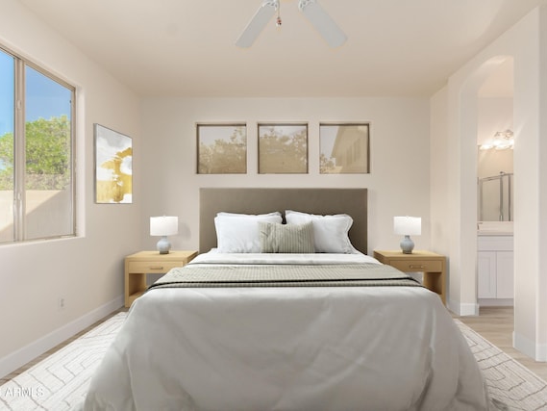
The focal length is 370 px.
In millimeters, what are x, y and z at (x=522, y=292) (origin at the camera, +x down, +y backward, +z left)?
(696, -2921, -2004)

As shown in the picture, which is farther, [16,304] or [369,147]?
[369,147]

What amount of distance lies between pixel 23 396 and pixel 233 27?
2940mm

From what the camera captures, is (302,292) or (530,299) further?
(530,299)

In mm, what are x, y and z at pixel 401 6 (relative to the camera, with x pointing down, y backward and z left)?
(-1437, -2646, -925)

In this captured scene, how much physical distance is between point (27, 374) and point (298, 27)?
323 cm

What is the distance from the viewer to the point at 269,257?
11.0ft

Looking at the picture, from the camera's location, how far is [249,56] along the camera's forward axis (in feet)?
11.7

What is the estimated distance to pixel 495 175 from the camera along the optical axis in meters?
4.61

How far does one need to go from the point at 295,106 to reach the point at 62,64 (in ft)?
8.65

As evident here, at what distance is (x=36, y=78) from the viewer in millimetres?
3044

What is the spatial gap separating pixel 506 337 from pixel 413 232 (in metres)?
1.37

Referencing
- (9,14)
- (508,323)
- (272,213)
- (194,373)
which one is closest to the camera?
(194,373)

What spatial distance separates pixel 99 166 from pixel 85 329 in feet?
5.25

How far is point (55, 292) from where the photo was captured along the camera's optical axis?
313cm

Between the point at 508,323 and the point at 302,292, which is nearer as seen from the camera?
the point at 302,292

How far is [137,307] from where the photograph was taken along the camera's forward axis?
7.00ft

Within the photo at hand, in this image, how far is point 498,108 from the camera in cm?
470

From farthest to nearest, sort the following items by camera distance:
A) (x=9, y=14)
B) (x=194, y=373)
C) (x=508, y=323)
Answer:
(x=508, y=323) → (x=9, y=14) → (x=194, y=373)

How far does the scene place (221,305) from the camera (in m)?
2.10

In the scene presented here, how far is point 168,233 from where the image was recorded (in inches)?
168

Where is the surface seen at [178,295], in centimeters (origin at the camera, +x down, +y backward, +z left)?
(52, -217, 55)

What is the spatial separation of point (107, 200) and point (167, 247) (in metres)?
0.85
